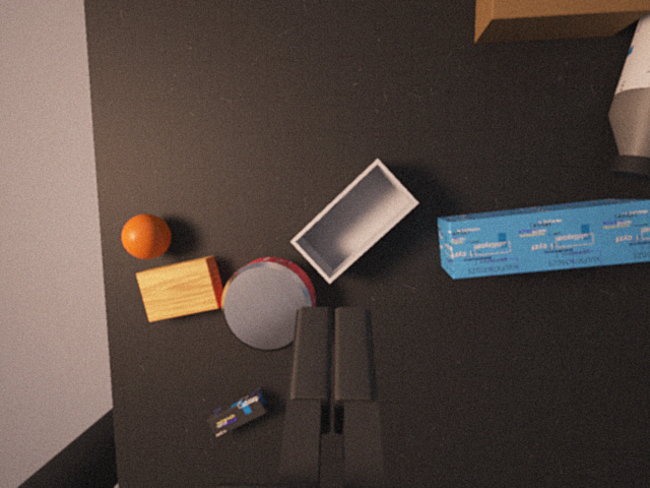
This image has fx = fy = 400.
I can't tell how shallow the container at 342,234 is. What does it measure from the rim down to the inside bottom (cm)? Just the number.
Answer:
3.7
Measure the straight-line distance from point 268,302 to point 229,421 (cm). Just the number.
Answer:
13.7
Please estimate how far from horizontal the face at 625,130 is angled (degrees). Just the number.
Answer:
75
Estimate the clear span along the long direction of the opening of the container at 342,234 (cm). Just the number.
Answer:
9.6
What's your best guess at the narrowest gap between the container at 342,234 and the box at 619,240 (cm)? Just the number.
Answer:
2.6
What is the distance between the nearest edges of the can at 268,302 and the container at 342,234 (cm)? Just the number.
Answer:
1.9
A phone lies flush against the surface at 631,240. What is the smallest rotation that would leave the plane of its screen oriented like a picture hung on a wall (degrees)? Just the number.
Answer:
90
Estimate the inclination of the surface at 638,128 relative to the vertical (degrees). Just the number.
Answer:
37
